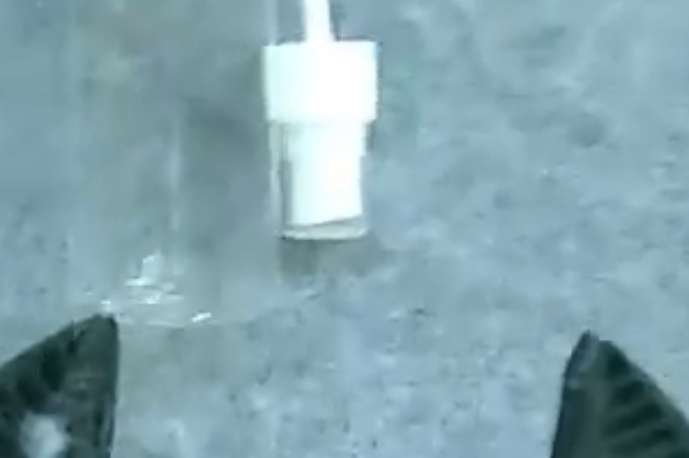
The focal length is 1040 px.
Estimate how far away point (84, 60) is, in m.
0.225
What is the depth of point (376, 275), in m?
0.232
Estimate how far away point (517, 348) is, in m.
0.235
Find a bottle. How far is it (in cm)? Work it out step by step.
Position in the image: (171, 238)
Opposite edges: (70, 29), (270, 29)
Apparent size = 270 - 70 = 200 px
Real size ≈ 4.4 cm
Depth = focal length * real size / apparent size = 1040 * 4.4 / 200 = 22.9 cm
